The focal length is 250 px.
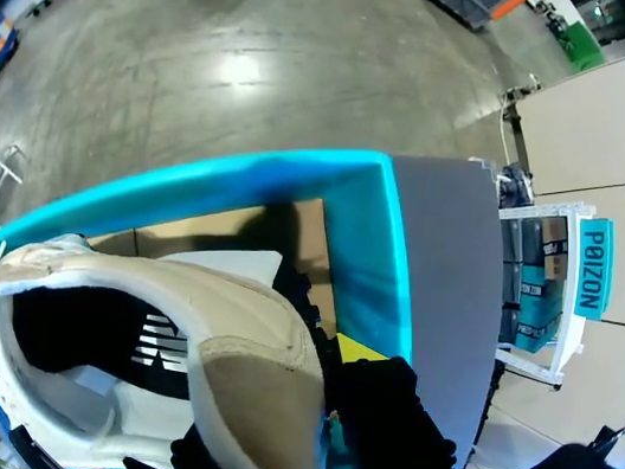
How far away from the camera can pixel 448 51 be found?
1.370 meters

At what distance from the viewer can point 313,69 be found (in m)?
1.100

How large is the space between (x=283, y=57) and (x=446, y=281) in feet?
4.256

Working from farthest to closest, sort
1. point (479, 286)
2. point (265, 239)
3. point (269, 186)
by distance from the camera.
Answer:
point (479, 286)
point (265, 239)
point (269, 186)

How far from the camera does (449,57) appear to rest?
1366 millimetres

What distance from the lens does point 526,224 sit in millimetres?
878

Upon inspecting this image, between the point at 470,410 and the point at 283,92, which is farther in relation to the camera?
the point at 283,92

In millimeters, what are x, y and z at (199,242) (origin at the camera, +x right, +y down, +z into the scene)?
(-116, 7, 239)

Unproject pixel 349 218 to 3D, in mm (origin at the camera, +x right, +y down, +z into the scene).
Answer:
(30, -13, 198)

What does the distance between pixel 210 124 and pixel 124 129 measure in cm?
46.3

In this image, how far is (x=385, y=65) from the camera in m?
1.204

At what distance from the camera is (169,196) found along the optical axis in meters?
0.138

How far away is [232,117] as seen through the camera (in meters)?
1.006

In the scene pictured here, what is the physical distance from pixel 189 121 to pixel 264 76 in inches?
16.69

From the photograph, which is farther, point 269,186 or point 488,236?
point 488,236

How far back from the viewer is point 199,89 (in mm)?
970

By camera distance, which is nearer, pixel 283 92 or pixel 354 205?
pixel 354 205

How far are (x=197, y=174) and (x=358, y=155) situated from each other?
8.8 cm

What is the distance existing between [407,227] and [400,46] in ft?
5.394

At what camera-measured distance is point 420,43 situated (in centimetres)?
130.0

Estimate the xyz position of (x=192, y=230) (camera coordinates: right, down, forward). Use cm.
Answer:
(-12.4, -0.5, 23.7)

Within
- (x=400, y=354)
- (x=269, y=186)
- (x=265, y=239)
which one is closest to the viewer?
(x=400, y=354)

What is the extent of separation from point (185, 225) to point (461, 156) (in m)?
1.570
